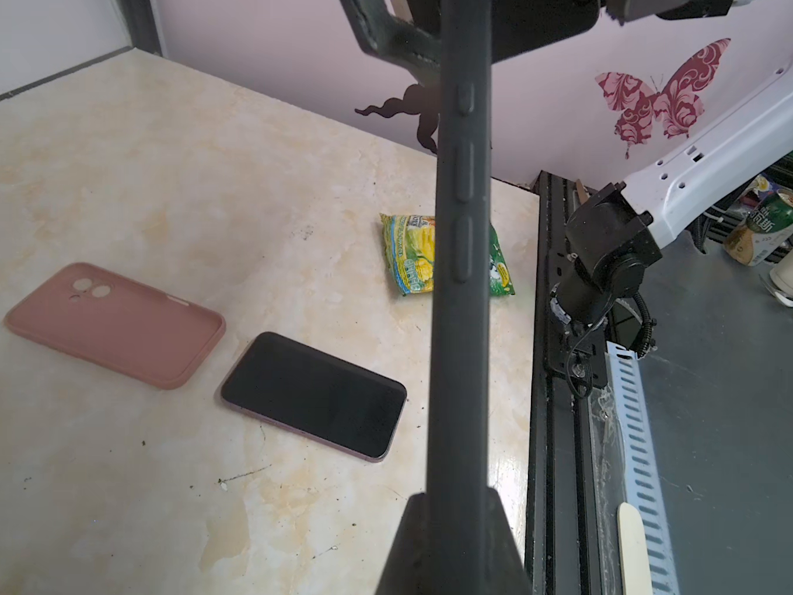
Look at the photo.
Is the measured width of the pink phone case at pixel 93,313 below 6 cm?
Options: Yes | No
No
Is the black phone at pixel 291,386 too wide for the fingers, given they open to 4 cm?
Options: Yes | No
Yes
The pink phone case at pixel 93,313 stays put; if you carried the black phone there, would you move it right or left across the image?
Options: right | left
left
